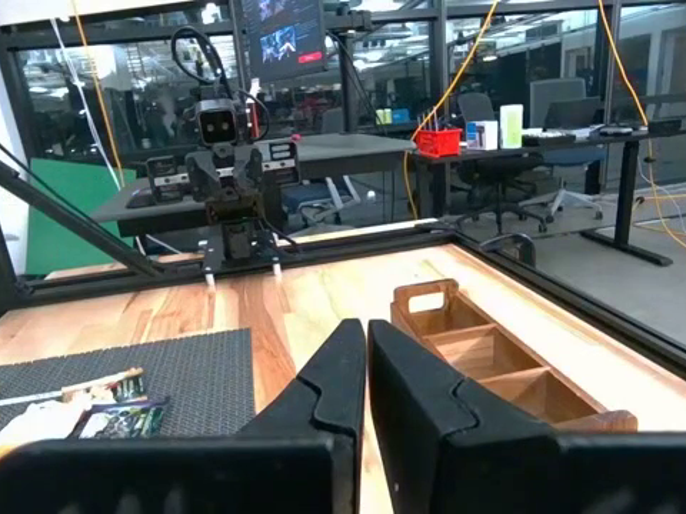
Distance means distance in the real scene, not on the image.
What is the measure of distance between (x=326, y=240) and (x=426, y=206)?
7.772 feet

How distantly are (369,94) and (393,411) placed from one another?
4.030 metres

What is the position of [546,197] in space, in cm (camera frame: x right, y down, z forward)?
(163.2, -47.6, 377.1)

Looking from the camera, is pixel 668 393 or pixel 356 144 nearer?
pixel 668 393

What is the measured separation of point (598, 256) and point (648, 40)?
2.559m

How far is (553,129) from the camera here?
9.055 ft

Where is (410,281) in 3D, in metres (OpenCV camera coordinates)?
(0.096, 0.036, 0.664)

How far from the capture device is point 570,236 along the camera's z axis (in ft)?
10.904

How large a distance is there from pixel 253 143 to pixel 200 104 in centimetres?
9.0

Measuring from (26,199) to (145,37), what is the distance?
10.530 feet

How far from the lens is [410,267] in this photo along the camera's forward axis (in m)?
0.713

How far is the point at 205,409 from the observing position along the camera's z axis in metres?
0.406

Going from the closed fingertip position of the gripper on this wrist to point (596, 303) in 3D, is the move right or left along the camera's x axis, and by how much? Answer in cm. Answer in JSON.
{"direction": "right", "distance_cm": 27.4}

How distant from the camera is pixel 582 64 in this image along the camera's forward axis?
4023 mm

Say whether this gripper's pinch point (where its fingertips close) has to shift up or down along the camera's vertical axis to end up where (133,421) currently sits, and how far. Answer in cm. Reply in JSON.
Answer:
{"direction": "down", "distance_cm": 12.2}

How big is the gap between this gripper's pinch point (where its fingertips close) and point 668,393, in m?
0.398

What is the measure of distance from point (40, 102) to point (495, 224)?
3.423 m

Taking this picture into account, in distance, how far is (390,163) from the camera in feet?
3.609

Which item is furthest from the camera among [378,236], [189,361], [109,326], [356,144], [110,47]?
[110,47]

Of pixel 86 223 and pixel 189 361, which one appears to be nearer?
pixel 189 361

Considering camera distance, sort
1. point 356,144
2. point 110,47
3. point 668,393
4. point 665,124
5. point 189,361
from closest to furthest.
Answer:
point 668,393, point 189,361, point 356,144, point 665,124, point 110,47

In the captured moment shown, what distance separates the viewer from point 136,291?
27.47 inches

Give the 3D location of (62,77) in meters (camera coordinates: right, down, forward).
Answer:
(-2.048, -1.308, 3.285)

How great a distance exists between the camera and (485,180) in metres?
2.923

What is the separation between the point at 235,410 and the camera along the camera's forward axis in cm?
40.7

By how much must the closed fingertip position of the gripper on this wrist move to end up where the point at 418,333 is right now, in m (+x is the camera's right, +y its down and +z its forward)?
(0.063, 0.053, 0.326)

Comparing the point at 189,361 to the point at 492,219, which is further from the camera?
the point at 492,219
